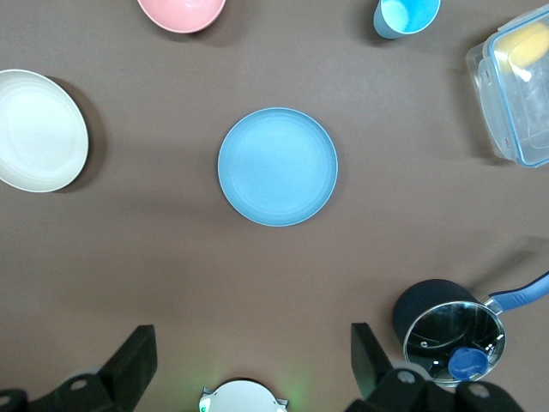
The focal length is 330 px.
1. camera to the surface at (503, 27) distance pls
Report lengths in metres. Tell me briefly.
The surface at (503, 27) lies at roughly 0.461 m from the camera.
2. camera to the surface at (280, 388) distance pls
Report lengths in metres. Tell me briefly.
The surface at (280, 388) lies at roughly 0.697 m from the camera.
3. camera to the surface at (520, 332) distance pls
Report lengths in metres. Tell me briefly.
The surface at (520, 332) lies at roughly 0.640 m from the camera.
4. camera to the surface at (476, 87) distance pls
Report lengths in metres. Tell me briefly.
The surface at (476, 87) lies at roughly 0.530 m from the camera.
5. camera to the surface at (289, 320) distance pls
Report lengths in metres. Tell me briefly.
The surface at (289, 320) lies at roughly 0.653 m from the camera.
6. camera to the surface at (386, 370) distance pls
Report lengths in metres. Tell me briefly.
The surface at (386, 370) lies at roughly 0.112 m from the camera.
